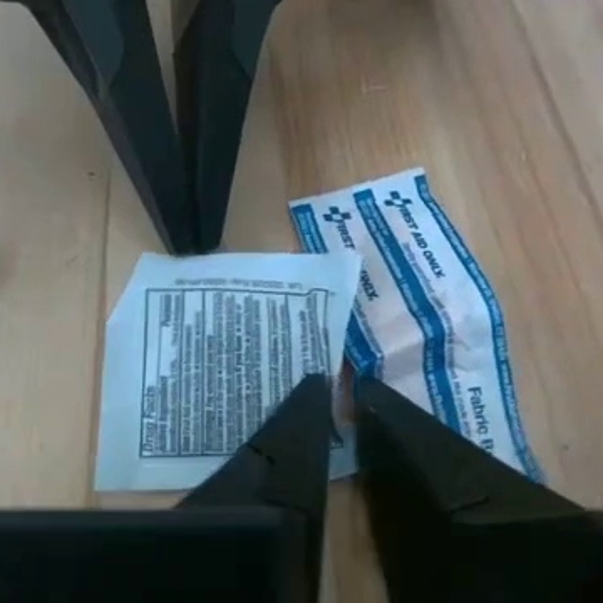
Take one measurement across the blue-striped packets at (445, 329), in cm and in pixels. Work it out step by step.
True size ≈ 3.6 cm
Edge pixels: (355, 366), (499, 307)
Size in pixels = √((499 − 355)² + (366 − 307)²) = 156 px
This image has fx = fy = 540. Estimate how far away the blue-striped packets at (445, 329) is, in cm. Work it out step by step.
Depth = focal length × true size ÷ size in pixels = 540 × 3.6 ÷ 156 = 12.5 cm
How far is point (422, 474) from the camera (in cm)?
6.7
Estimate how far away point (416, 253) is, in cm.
12.6
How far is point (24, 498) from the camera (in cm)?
10.3
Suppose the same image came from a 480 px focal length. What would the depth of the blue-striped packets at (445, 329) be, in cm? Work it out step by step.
Depth = focal length × true size ÷ size in pixels = 480 × 3.6 ÷ 156 = 11.1 cm
